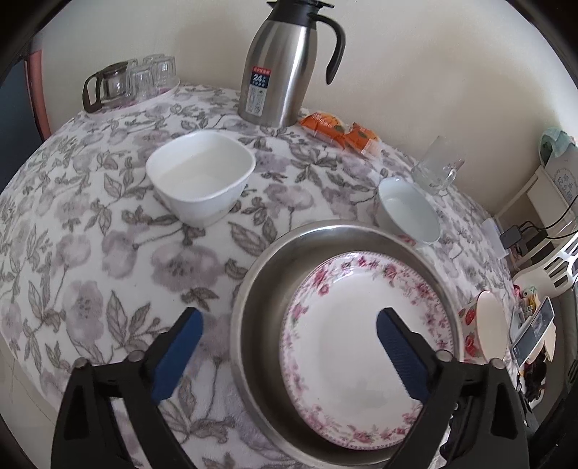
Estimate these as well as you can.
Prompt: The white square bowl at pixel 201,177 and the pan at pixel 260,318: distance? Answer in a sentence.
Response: In the real scene, the white square bowl at pixel 201,177 and the pan at pixel 260,318 are separated by 206 millimetres, point to point.

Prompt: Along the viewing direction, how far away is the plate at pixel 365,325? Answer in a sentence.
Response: The estimated depth of the plate at pixel 365,325 from the camera is 197 millimetres.

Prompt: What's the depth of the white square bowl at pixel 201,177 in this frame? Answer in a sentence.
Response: The depth of the white square bowl at pixel 201,177 is 269 millimetres.

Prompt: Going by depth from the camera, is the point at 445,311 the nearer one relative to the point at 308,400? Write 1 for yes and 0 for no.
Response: 0

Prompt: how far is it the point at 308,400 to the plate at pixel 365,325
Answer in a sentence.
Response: The real-world distance between the point at 308,400 and the plate at pixel 365,325 is approximately 94 millimetres.

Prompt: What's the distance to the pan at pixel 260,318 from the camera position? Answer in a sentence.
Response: The z-distance from the camera to the pan at pixel 260,318 is 158 millimetres.

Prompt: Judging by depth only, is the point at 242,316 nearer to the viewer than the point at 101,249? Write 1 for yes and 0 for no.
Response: 1

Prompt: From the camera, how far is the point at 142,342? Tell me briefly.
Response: The depth at the point at 142,342 is 159 millimetres.

